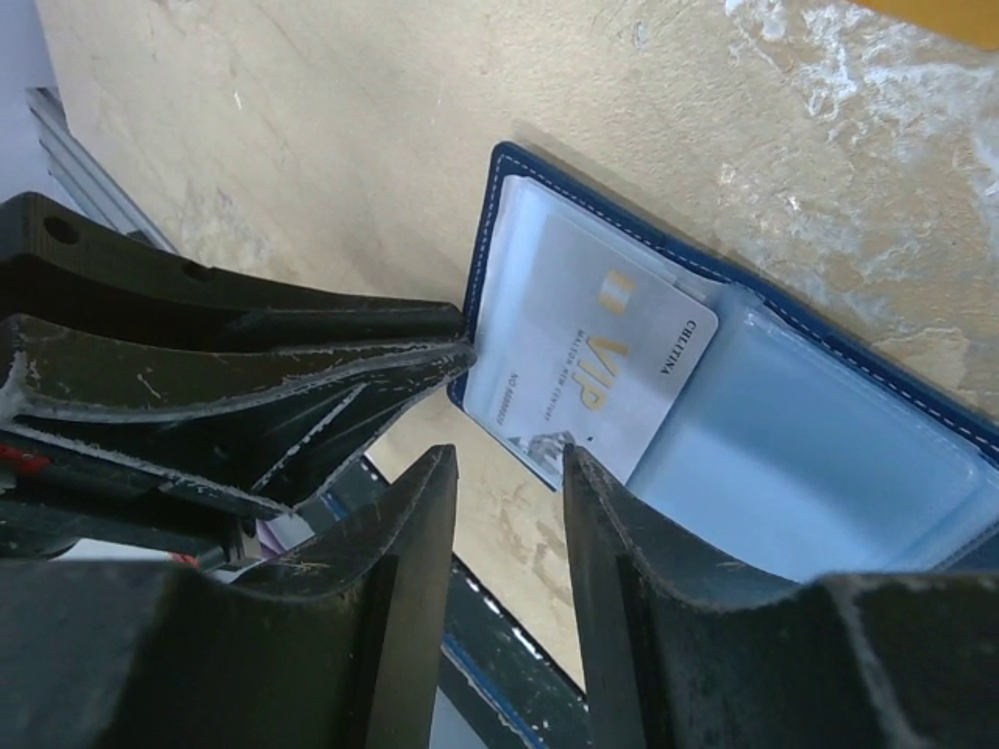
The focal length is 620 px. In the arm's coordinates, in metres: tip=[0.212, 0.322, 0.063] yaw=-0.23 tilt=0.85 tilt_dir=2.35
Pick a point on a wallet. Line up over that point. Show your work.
Wallet: at (803, 453)
Spot straight below the gripper: (609, 399)
Offset right in the picture ≈ 0.054 m
Offset up in the picture ≈ 0.005 m (as if seen from straight overhead; perspective puts the point's pixel below the landing spot)
Picture right, in the arm's axes = (cos(yaw), sin(yaw)) = (cos(-0.23), sin(-0.23)) = (0.974, -0.228)
Picture up, in the arm's axes = (-sin(yaw), cos(yaw)) = (0.228, 0.974)
Move = offset right · picture right + offset up · picture up = 0.054 · (0.974, -0.228) + 0.005 · (0.228, 0.974) = (0.054, -0.007) m
Target = tip + move = (0.212, 0.322) + (0.054, -0.007) = (0.266, 0.315) m
Distance to move = √(0.054² + (-0.007)²) = 0.054 m
Already lined up (within 0.02 m)? 0.054 ≥ 0.02, so no
